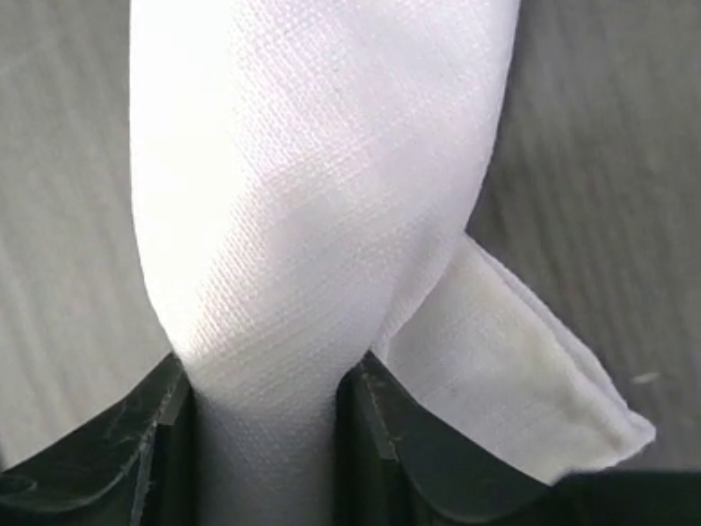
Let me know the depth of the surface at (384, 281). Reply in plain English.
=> The picture puts the surface at (384, 281) at a depth of 11.8cm.
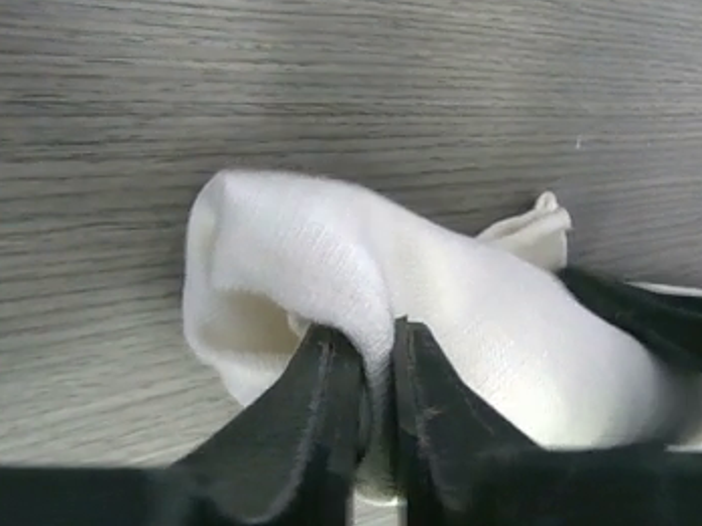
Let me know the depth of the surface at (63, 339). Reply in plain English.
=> The picture puts the surface at (63, 339) at a depth of 15.0cm.
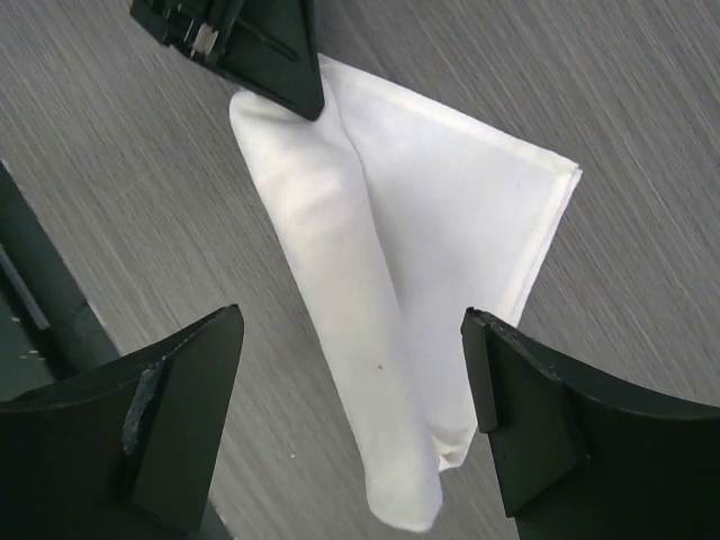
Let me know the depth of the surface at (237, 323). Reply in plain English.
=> The picture puts the surface at (237, 323) at a depth of 14.6cm.
